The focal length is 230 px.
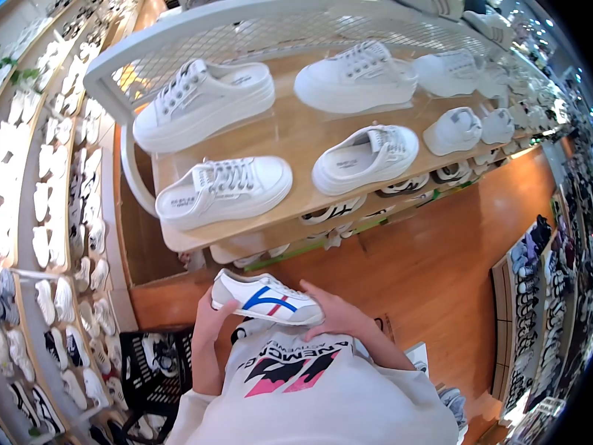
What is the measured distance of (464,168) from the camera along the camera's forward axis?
709 millimetres

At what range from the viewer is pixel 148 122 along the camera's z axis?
0.817 ft

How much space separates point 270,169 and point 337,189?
0.357 ft

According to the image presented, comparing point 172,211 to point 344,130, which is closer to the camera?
point 172,211

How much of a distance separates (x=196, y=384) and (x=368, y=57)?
0.649 metres

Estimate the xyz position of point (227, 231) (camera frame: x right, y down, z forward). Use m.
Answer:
(-0.116, 0.015, 0.373)

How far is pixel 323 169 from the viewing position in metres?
0.345

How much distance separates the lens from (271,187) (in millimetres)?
339

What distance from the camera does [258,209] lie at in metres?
0.366

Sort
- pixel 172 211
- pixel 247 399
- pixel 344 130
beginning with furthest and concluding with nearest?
pixel 344 130 > pixel 172 211 > pixel 247 399

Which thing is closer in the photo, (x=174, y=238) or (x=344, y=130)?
(x=174, y=238)

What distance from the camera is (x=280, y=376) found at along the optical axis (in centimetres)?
26.4

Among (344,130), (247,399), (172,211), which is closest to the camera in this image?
(247,399)

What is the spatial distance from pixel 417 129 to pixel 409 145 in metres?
0.123

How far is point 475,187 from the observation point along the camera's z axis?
1390 millimetres

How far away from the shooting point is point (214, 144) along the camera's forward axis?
393 millimetres

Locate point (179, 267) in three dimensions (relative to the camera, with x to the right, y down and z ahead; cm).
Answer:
(-65.0, 25.8, 113.2)

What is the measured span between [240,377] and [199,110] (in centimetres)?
40.3

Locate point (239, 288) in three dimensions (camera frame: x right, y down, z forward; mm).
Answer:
(-104, 122, 396)

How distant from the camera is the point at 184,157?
0.387m

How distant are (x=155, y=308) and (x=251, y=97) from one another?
165.8 cm

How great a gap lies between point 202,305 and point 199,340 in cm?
7.0
